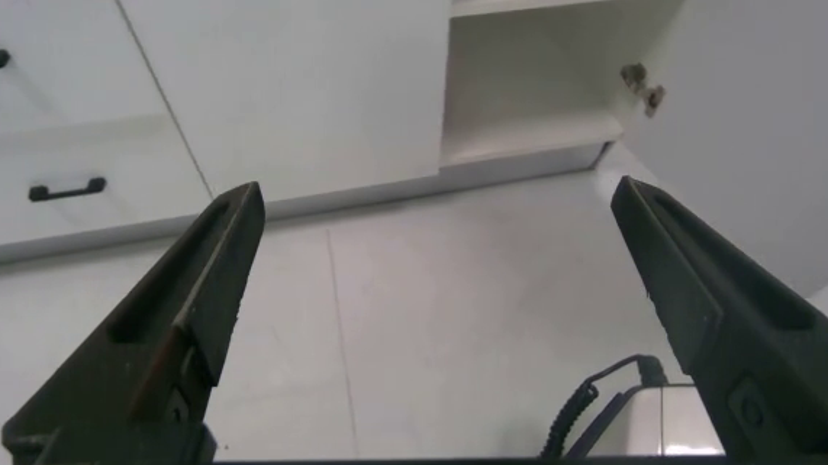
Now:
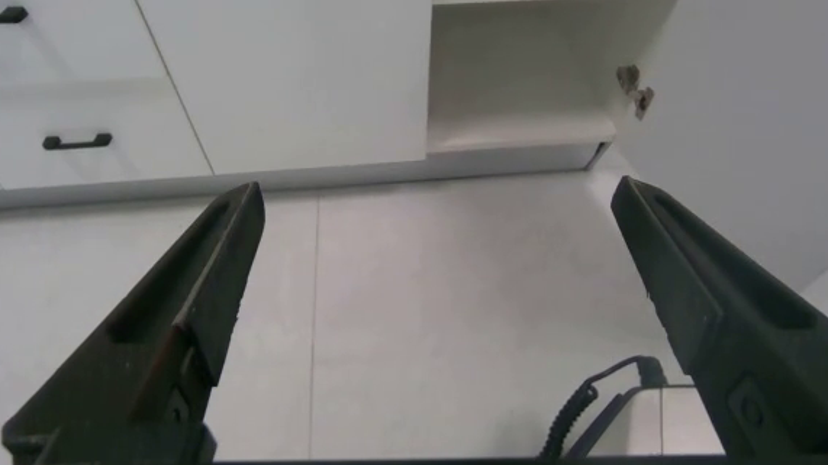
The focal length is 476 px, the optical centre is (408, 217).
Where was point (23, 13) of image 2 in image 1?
[6, 57]
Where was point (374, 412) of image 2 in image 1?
[422, 445]
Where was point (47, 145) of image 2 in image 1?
[33, 196]
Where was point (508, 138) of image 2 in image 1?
[518, 145]
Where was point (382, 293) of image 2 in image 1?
[409, 317]
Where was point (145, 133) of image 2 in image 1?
[144, 174]
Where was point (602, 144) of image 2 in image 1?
[607, 143]
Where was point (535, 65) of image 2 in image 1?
[532, 68]
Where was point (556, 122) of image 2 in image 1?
[562, 125]
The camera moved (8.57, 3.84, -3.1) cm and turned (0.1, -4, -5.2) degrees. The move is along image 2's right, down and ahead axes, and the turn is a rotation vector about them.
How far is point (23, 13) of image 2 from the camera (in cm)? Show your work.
Match in image 1: (6, 57)
Lens distortion: too large to triangulate
Depth ≈ 57.8 cm
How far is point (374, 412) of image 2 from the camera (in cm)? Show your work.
Match in image 1: (422, 445)
Lens distortion: small
Corrected for the turn = (422, 445) rotated by (-0.1, 4, 5.2) degrees = (434, 449)
Disparity in x = 434 - 374 = 60 px
Pixels from centre = 434 - 408 = 26 px
Depth = (focal length · move right - pixels from centre · move ahead) / disparity = (476 · 8.57 - 26 · (-3.1)) / 60 = (4079.32 - (-80.6)) / 60 = 4159.92 / 60 = 69.3 cm
